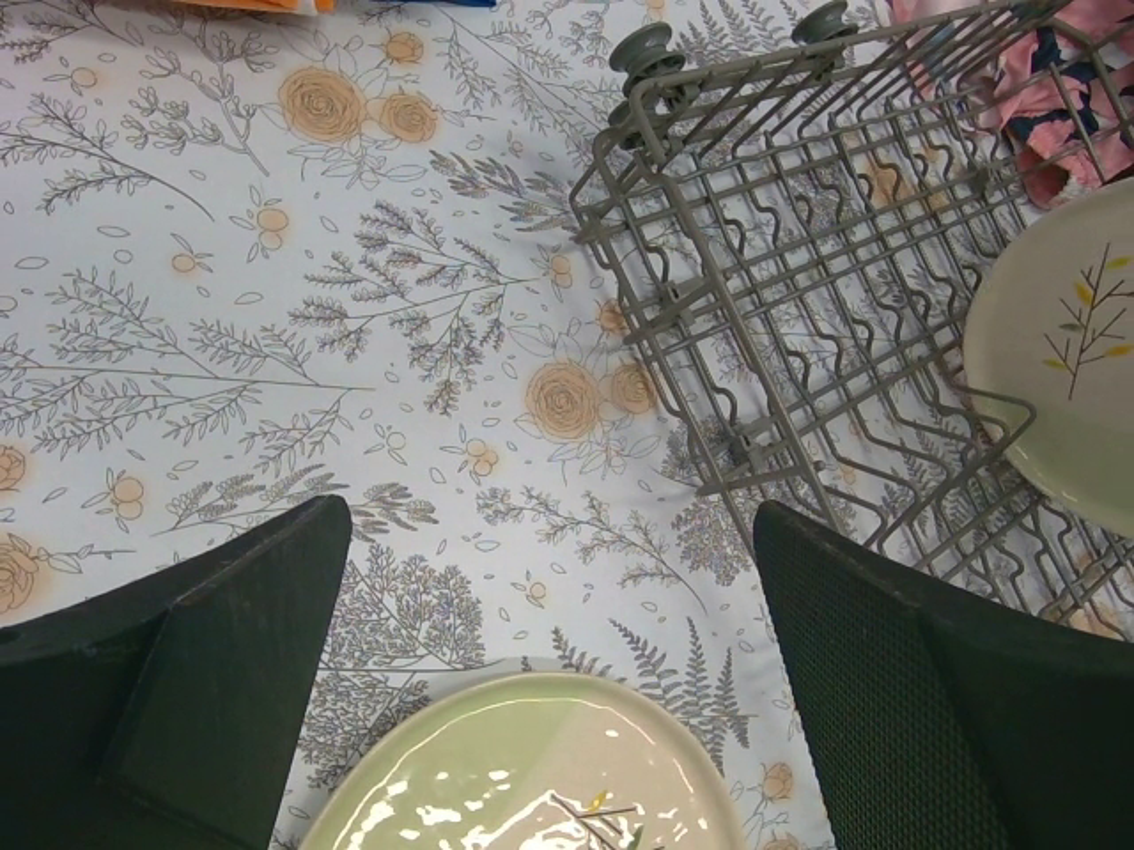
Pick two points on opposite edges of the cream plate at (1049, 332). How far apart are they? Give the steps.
Physical size ~ 16.6 cm
Edge pixels: (1048, 213), (1048, 494)
Apparent size = 494 - 213 = 281 px
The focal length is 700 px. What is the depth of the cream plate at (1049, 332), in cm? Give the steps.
Depth = focal length * physical size / apparent size = 700 * 16.6 / 281 = 41.4 cm
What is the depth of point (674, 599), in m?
0.346
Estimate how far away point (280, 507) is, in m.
0.288
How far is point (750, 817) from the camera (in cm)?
33.9
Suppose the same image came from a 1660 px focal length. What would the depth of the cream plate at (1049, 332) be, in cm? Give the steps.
Depth = focal length * physical size / apparent size = 1660 * 16.6 / 281 = 98.1 cm
